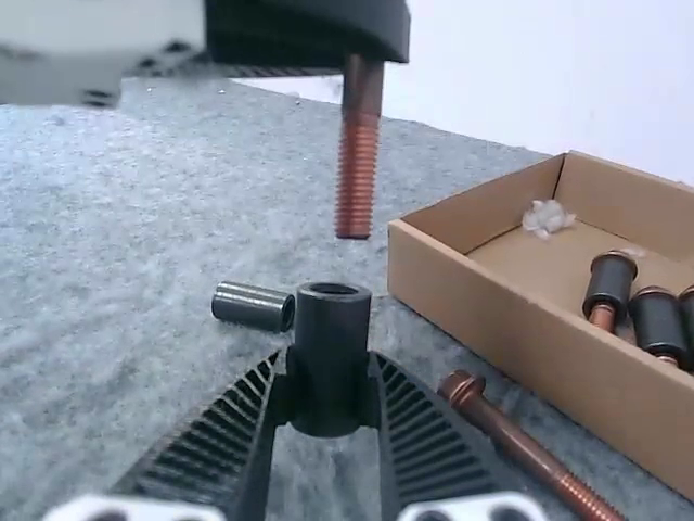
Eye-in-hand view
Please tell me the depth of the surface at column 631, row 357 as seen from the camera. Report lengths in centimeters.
about 14.8 cm
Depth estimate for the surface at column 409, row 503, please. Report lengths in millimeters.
about 80 mm
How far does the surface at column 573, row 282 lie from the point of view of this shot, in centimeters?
about 24.5 cm
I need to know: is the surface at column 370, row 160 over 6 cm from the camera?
yep
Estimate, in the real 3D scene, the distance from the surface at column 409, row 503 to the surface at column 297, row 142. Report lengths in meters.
about 0.356 m
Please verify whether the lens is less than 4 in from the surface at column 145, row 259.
nope
